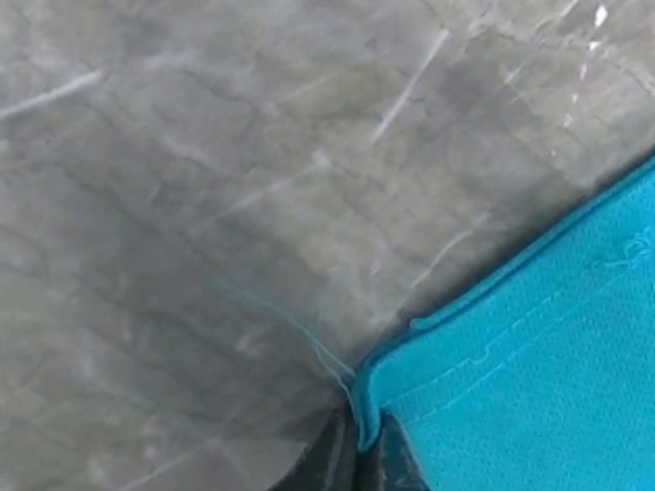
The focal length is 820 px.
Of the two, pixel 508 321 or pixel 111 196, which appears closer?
pixel 111 196

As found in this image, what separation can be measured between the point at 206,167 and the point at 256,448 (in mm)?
52

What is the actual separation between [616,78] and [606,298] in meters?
0.04

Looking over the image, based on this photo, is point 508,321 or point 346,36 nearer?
point 346,36

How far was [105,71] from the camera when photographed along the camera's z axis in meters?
0.12

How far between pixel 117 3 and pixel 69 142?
2.0 cm

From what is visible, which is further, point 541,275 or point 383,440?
point 541,275

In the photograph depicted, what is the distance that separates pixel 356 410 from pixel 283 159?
47 mm

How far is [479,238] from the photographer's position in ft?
0.47

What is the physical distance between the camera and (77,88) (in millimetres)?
119

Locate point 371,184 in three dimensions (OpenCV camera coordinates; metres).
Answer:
(0.007, -0.010, 0.135)

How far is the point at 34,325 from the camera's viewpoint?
0.421ft

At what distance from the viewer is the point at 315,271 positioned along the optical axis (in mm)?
137

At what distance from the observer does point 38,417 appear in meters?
0.13

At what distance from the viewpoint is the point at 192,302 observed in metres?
0.13

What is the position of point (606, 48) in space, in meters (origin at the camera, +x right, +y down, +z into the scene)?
(0.047, -0.033, 0.137)

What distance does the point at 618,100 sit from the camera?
0.14 metres

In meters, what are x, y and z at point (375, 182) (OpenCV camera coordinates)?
(0.008, -0.010, 0.135)

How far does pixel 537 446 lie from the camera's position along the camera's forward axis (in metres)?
0.16

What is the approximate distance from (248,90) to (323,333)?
43mm

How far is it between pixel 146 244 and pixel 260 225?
0.058 ft
